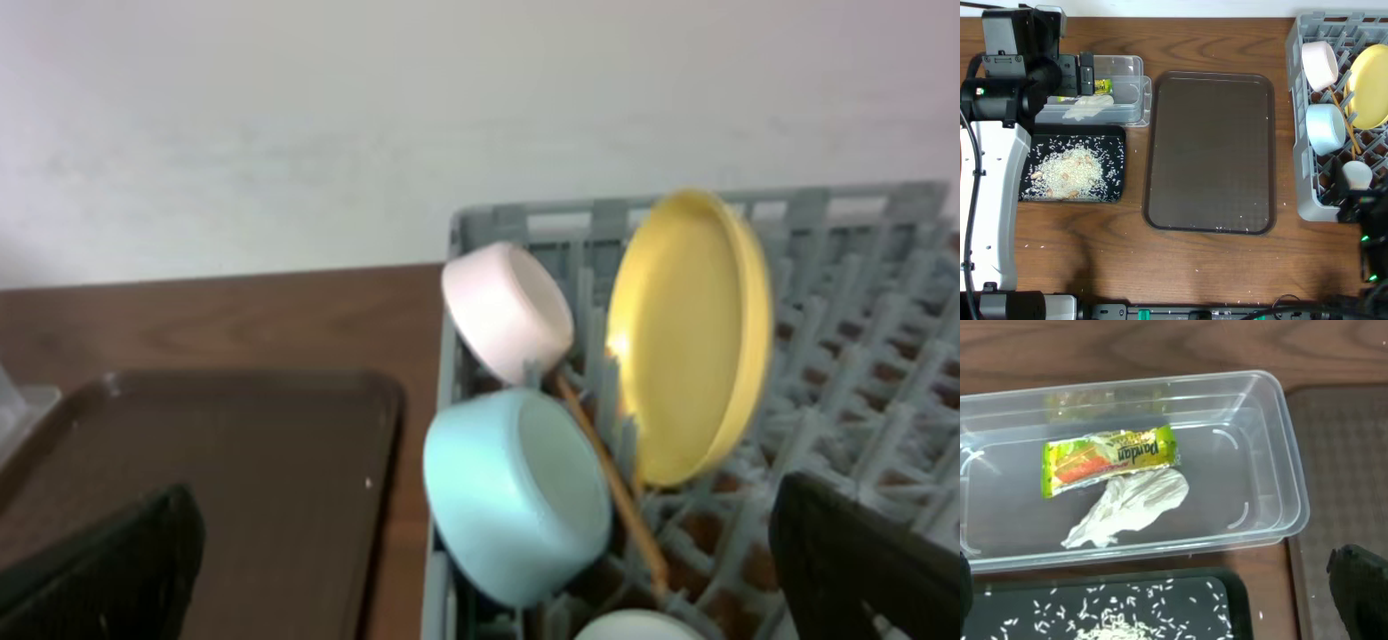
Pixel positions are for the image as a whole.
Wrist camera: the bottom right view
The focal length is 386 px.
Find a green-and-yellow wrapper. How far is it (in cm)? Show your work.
Position in the image: (1109, 459)
Edge pixels: (1042, 471), (1173, 436)
Apparent size = sqrt((1173 - 1042)**2 + (471 - 436)**2) = 136 px
Real size ~ 13.2 cm
Depth = focal length * real size / apparent size = 386 * 13.2 / 136 = 37.5 cm
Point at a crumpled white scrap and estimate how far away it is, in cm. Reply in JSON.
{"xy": [1125, 509], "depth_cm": 34.8}
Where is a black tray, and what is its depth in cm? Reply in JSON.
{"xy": [1232, 586], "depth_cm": 35.4}
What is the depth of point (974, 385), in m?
0.43
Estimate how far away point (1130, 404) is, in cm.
35.0
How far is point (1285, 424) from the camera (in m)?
0.30
